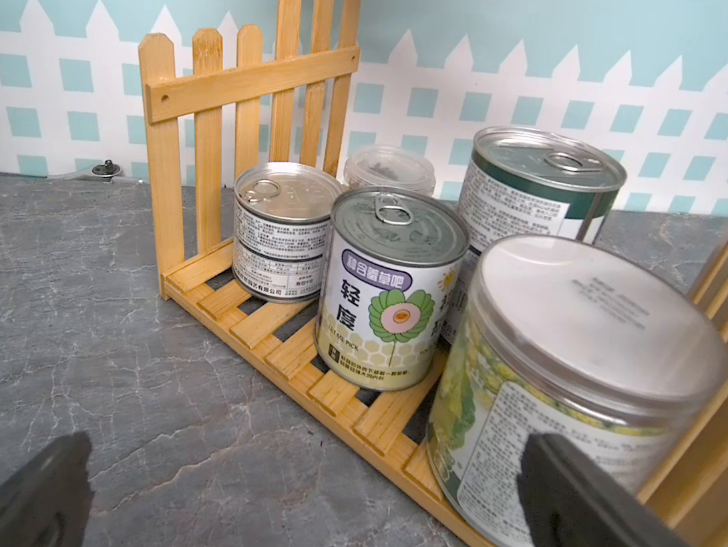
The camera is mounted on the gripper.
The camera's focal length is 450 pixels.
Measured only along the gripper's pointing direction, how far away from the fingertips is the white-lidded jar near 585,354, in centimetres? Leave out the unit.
4.9
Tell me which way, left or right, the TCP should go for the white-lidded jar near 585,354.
right
